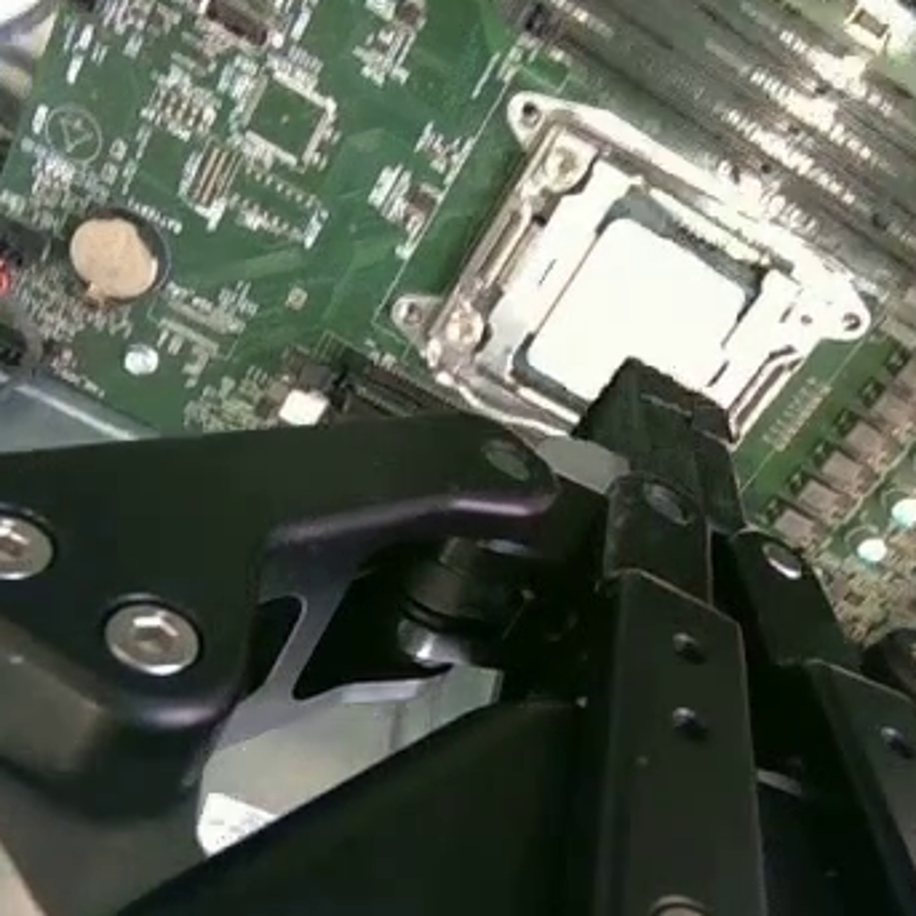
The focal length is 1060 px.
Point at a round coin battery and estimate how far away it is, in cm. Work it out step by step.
Position in the image: (116, 252)
Edges: (93, 219), (133, 298)
Span in pixels = √((133 - 93)² + (298 - 219)²) = 89 px
Physical span ≈ 2.0 cm
Distance from the camera = focal length × physical span / span in pixels = 1060 × 2.0 / 89 = 23.8 cm
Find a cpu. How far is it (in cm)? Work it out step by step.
Position in the image: (631, 295)
Edges: (566, 283), (711, 370)
Span in pixels = √((711 - 566)² + (370 - 283)²) = 169 px
Physical span ≈ 4.2 cm
Distance from the camera = focal length × physical span / span in pixels = 1060 × 4.2 / 169 = 26.3 cm
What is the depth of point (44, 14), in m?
0.24
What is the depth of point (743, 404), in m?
0.27
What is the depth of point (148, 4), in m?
0.23
